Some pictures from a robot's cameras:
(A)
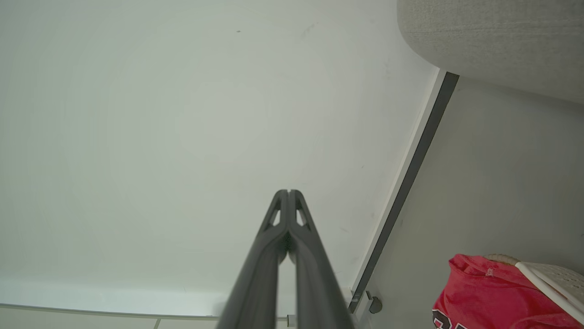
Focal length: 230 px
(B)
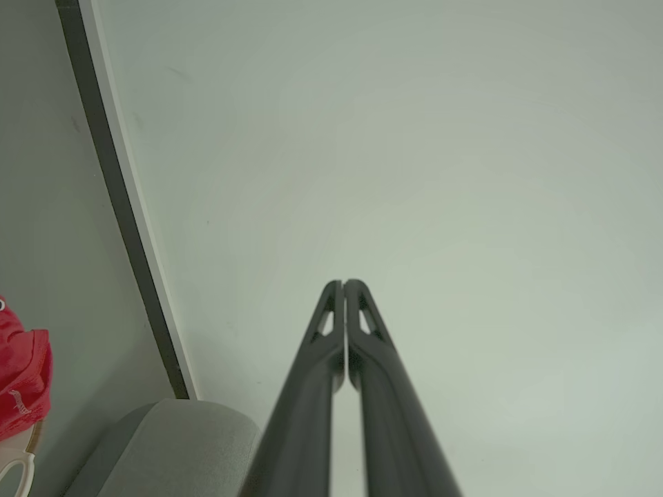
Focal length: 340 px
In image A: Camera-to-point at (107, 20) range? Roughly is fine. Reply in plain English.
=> About 482 millimeters.
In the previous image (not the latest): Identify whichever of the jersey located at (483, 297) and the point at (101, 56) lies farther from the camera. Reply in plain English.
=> Farther: the point at (101, 56)
